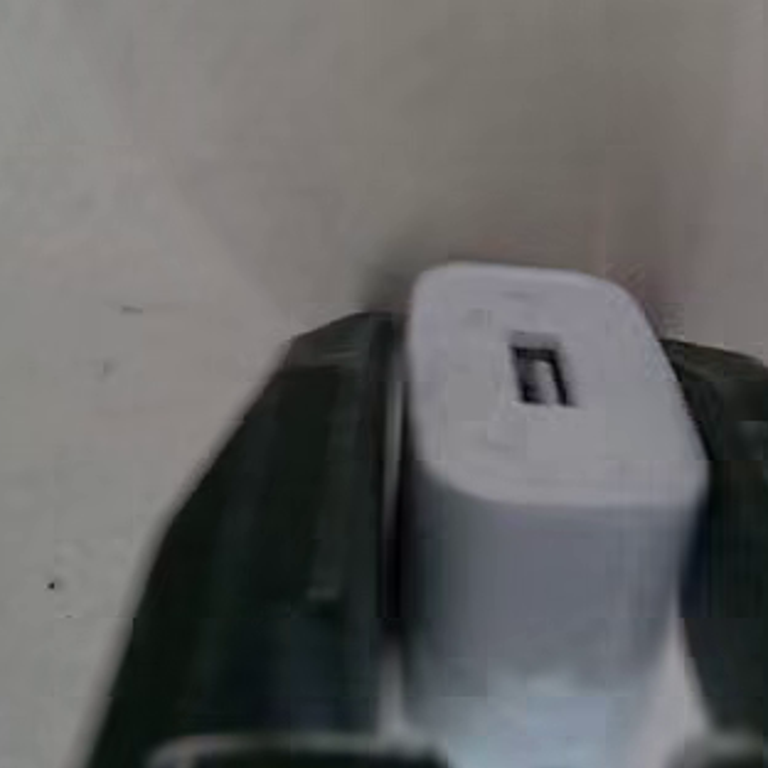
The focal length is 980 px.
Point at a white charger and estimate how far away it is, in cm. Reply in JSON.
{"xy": [547, 436], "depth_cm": 7.8}
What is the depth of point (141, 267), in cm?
9.9
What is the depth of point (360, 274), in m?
0.100
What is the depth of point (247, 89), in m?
0.091
